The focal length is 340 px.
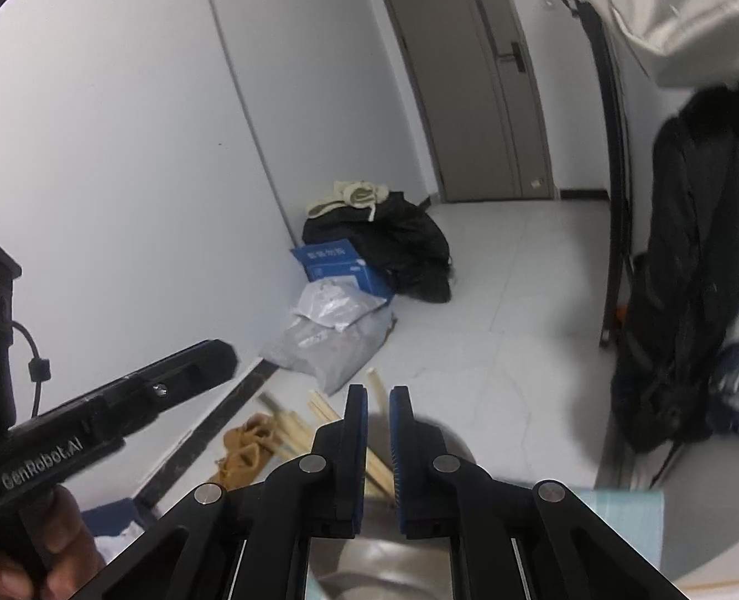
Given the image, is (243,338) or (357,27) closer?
(243,338)

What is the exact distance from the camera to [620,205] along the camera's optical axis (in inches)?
24.39

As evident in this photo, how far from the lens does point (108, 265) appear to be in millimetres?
745

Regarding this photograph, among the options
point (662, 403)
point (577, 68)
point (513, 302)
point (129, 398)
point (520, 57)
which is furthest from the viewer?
point (520, 57)

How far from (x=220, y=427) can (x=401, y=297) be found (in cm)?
90.3

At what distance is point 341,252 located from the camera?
1.244 metres

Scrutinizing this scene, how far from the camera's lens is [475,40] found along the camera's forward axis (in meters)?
1.624

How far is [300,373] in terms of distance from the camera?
1196 mm

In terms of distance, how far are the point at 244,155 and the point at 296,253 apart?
43.9cm

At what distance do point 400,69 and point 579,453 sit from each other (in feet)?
7.763

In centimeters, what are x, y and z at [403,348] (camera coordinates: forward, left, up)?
(117.1, -11.8, -16.9)

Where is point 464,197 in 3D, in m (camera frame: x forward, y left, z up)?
(2.382, -0.699, 0.762)

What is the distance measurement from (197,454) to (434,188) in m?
2.256

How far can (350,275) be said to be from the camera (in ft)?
4.279

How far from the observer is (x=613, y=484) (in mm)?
509

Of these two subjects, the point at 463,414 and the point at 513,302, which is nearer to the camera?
the point at 463,414

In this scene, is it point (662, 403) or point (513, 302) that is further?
point (513, 302)

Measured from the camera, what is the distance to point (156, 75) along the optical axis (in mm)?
759

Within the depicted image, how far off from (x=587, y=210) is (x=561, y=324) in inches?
45.22

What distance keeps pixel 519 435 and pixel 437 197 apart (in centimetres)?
204.3

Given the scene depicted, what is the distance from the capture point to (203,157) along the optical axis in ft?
3.188

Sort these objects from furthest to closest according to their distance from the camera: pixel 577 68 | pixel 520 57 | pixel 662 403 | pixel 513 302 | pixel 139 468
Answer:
pixel 520 57 > pixel 577 68 > pixel 513 302 > pixel 139 468 > pixel 662 403

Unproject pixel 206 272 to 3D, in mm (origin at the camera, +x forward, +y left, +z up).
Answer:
(1028, 535, 93)
